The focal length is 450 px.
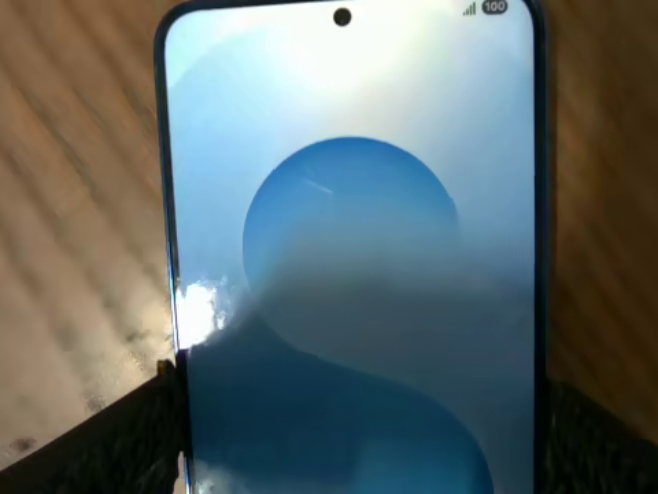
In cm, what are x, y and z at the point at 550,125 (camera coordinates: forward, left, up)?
(9.0, -4.7, 2.6)

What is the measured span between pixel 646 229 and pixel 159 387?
0.345 feet

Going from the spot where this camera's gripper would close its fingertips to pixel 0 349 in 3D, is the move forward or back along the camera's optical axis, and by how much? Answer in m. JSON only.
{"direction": "forward", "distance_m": 0.018}

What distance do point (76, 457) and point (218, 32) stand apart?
7.7 cm

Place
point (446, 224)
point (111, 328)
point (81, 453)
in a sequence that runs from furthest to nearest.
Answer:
point (111, 328), point (446, 224), point (81, 453)

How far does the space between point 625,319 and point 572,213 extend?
26mm

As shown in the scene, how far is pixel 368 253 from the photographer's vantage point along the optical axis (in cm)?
8.9

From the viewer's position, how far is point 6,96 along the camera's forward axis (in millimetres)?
106

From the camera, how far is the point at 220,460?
0.097 meters

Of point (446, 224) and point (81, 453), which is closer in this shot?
point (81, 453)

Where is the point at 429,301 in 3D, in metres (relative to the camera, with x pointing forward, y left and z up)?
(0.088, -0.020, -0.011)

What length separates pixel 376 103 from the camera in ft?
0.283

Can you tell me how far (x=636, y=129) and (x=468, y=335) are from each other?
5.6 cm

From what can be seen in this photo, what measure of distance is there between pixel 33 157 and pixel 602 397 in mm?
140

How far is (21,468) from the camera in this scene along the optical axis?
0.062 metres

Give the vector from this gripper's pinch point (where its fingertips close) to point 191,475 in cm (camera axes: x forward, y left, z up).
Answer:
(0.4, 3.7, -1.6)

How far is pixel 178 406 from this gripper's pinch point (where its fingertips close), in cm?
3.8

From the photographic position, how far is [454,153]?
86 mm

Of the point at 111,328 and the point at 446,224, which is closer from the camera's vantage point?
the point at 446,224

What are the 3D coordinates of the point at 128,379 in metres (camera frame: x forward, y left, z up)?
(0.109, 0.047, -0.031)

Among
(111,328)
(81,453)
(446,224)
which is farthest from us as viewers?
(111,328)

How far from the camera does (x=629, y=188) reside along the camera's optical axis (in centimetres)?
8.9

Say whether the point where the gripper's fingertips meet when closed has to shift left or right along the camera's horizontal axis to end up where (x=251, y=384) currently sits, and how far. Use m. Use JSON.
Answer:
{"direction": "left", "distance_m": 0.023}

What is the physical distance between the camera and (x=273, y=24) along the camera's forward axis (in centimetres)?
8.8

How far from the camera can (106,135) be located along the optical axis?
0.104m
